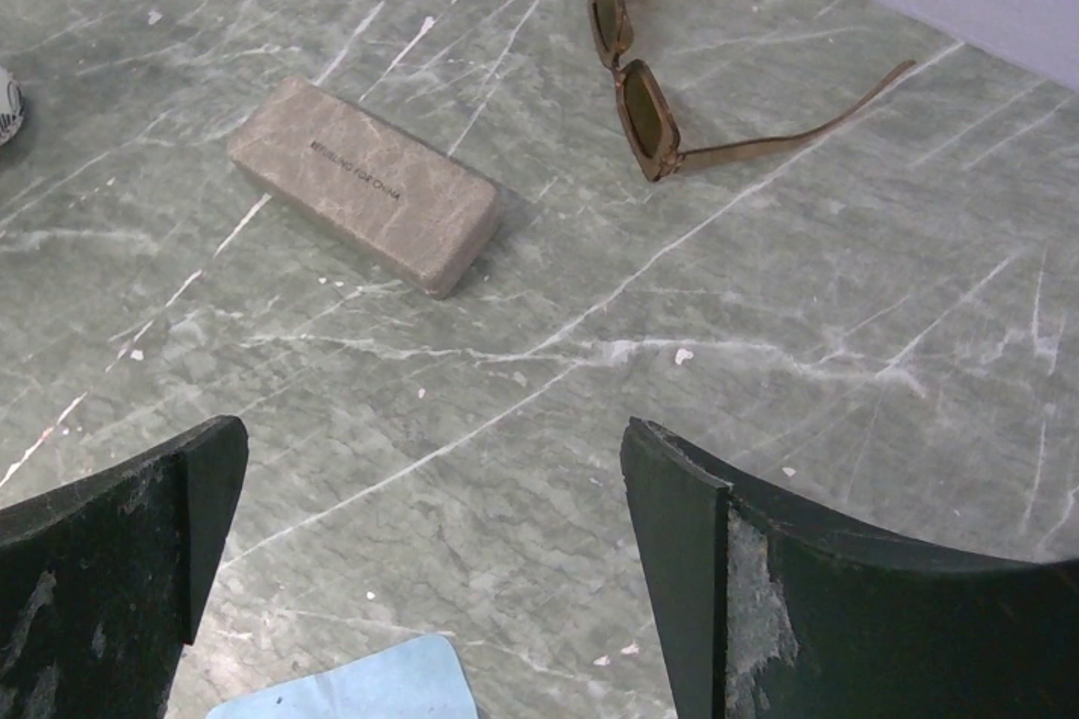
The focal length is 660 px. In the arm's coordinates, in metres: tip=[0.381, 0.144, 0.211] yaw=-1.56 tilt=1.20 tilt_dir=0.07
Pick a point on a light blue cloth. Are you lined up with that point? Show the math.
Light blue cloth: pixel (400, 684)
Spot straight below the gripper: (507, 513)
Gap right in the image ≈ -0.055 m
Gap up in the image ≈ -0.081 m
Image right, in the arm's axes = (cos(yaw), sin(yaw)) = (cos(-1.56), sin(-1.56)) = (0.011, -1.000)
Image up, in the arm's axes = (-sin(yaw), cos(yaw)) = (1.000, 0.011)
Move = gap right · image right + gap up · image up = -0.055 · (0.011, -1.000) + (-0.081) · (1.000, 0.011) = (-0.082, 0.054) m
Target = tip + move = (0.381, 0.144) + (-0.082, 0.054) = (0.299, 0.198) m
Length of the move = √((-0.082)² + 0.054²) = 0.098 m
Lined up (within 0.02 m)? 0.098 ≥ 0.02, so no
